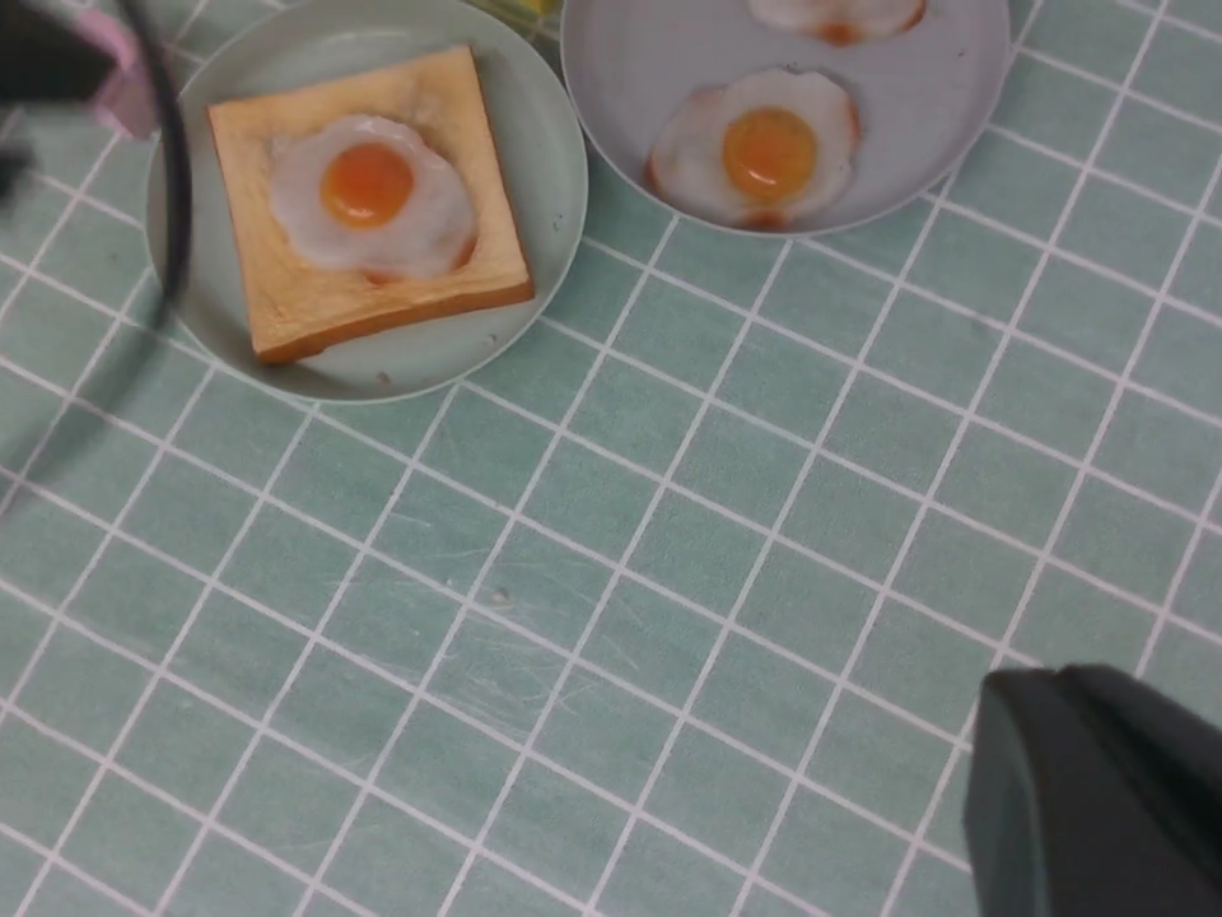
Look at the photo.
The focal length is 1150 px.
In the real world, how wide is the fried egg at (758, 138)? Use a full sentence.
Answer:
From the image, the width of the fried egg at (758, 138) is estimated at 8.2 centimetres.
